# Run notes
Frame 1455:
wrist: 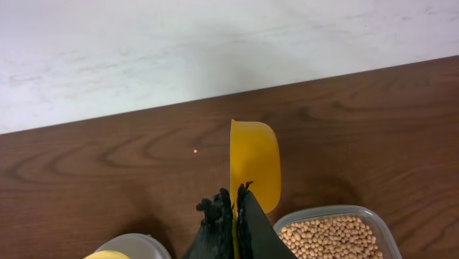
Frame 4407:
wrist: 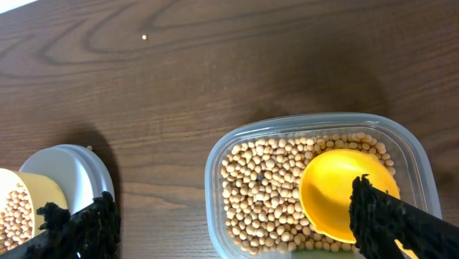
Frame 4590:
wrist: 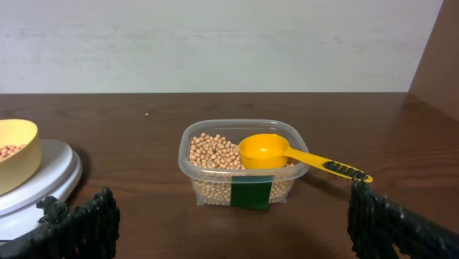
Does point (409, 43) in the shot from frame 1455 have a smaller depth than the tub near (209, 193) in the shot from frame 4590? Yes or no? No
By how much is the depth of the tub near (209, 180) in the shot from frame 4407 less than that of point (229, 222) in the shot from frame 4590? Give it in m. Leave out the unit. 0.09
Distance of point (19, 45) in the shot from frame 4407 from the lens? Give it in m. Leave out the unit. 0.39
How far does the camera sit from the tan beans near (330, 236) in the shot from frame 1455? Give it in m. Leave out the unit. 0.33
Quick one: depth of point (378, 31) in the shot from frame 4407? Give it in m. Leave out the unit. 0.24
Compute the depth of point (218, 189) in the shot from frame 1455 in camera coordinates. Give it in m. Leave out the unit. 0.43
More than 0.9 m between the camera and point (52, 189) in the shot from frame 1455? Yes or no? No
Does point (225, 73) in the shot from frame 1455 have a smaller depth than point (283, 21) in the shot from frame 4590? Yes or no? Yes
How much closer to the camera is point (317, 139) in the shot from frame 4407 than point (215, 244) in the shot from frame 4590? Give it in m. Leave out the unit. 0.06
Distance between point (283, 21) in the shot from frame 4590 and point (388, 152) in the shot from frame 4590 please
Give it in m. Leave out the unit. 0.36
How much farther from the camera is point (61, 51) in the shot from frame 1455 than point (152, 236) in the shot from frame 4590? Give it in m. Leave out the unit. 0.11
